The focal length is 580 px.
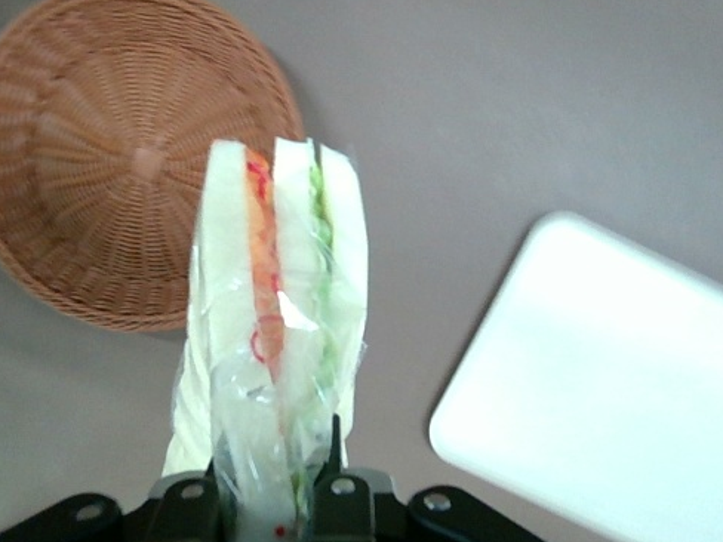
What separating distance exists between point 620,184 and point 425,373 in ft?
0.85

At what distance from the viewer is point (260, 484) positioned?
0.412ft

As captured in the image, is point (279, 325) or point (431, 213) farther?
point (431, 213)

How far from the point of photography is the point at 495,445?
582mm

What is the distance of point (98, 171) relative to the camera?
0.53 metres

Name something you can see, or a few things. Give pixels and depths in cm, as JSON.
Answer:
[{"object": "basket", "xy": [83, 141], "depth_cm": 52.3}, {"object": "sandwich", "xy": [271, 290], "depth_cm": 16.1}, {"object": "cream tray", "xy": [646, 400], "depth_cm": 57.4}]

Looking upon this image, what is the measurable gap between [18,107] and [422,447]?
1.632 ft

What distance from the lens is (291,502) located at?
0.410 ft

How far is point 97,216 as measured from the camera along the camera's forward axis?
531mm

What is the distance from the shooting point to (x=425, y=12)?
0.51m

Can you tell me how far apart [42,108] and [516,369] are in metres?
0.51

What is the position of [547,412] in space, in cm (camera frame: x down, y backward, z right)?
(14.0, -57.6, 18.4)

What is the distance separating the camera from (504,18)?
20.25 inches

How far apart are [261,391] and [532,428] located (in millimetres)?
497

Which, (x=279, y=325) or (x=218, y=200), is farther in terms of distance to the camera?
(x=218, y=200)

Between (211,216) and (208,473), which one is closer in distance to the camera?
(208,473)

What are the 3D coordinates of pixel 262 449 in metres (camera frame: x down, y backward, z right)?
(0.040, -0.131, -0.022)

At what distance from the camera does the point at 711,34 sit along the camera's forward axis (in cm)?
51.6
